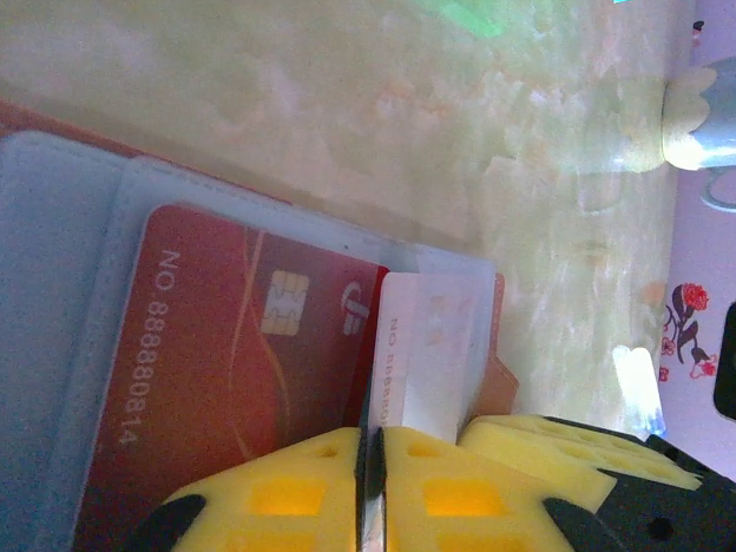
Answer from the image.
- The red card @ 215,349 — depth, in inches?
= 2.8
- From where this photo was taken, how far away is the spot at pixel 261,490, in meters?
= 0.069
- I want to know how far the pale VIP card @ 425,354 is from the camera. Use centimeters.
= 11.3
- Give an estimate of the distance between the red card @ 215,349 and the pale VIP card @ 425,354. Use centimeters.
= 5.6
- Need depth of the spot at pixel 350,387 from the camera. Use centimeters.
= 9.6
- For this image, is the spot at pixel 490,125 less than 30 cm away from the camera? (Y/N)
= Y.
